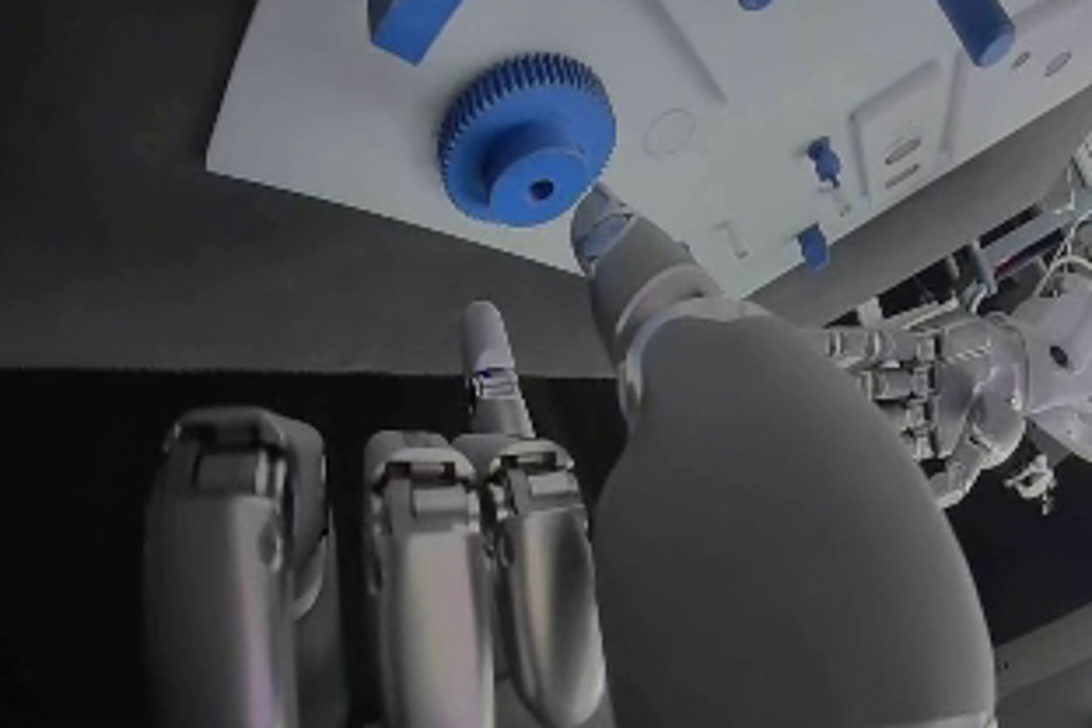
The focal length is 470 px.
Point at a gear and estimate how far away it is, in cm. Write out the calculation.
Pixel: (523, 138)
Opposite edges: (526, 57), (526, 225)
Apparent size = 225 - 57 = 168 px
Real size ≈ 4.7 cm
Distance = focal length × real size / apparent size = 470 × 4.7 / 168 = 13.1 cm
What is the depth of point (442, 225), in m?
0.18
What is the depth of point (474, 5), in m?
0.10
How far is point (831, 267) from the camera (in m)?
0.43
